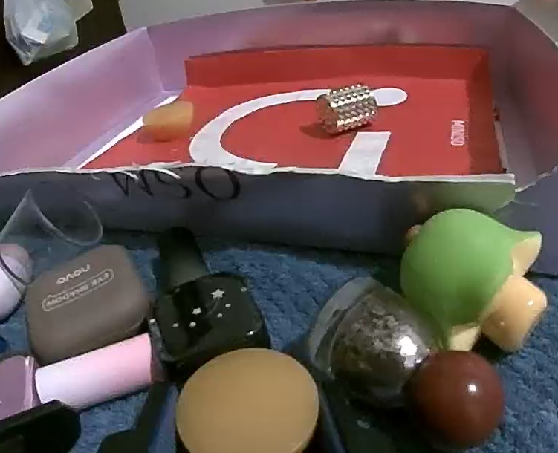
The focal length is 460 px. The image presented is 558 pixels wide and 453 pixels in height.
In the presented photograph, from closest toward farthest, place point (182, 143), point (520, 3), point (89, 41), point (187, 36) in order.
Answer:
point (182, 143)
point (187, 36)
point (520, 3)
point (89, 41)

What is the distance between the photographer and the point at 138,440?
0.086 m

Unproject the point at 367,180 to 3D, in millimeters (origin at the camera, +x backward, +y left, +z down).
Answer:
(-148, -29, -16)

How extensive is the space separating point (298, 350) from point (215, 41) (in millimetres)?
312

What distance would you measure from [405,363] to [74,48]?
1424mm

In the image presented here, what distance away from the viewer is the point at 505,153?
0.225m

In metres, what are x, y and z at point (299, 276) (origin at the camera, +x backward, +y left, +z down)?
(-0.170, -0.008, 0.019)

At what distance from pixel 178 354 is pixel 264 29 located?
0.303 metres

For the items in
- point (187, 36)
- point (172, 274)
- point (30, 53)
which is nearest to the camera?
point (172, 274)

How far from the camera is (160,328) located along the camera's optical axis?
13.6 cm

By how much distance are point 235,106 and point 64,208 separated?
6.63 inches

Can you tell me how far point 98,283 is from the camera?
15.9 centimetres

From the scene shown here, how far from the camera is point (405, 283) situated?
0.451ft

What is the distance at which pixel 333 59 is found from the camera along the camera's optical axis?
1.126ft

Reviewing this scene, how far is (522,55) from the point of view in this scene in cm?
24.9

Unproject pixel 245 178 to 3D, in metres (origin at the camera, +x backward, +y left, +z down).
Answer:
(-0.164, 0.012, -0.017)

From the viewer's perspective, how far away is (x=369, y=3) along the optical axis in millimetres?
312

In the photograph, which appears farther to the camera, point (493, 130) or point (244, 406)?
point (493, 130)

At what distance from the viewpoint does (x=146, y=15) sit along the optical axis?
1.464 meters

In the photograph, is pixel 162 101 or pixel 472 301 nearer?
pixel 472 301

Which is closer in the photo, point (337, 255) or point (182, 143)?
point (337, 255)

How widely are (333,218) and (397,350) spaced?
0.219ft

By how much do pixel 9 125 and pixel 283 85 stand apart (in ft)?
0.698
